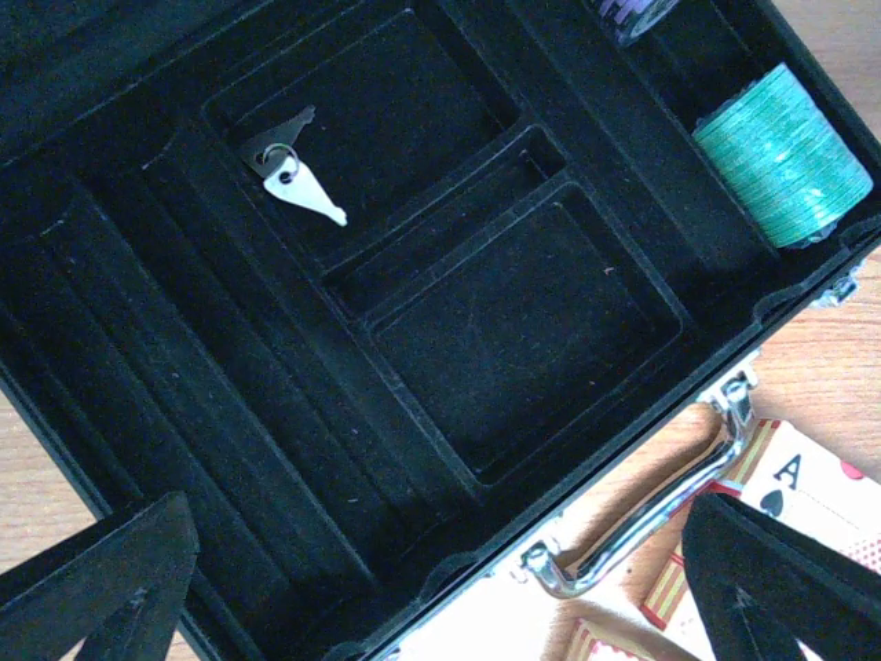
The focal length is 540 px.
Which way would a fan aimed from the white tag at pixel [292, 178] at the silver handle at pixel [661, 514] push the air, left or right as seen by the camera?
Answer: right
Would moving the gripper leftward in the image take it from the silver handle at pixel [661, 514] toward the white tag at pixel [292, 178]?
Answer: yes
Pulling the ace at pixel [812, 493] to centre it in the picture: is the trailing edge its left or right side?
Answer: right
